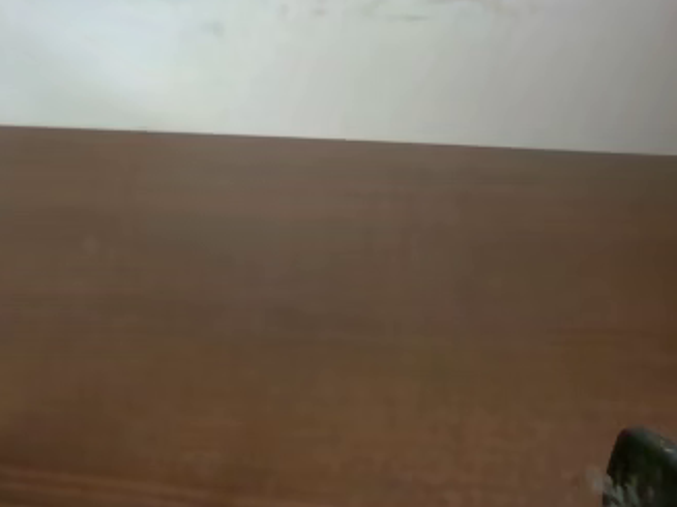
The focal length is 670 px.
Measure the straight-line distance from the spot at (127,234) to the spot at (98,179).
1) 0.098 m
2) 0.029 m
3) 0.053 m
1
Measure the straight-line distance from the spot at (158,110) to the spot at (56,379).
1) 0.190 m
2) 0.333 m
2
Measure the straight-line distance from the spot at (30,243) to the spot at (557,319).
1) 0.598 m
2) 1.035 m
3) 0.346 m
3
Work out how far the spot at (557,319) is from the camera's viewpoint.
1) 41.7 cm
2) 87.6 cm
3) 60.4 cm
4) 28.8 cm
1
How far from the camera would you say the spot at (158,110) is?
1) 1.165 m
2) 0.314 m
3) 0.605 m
3
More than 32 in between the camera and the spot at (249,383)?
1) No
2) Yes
1
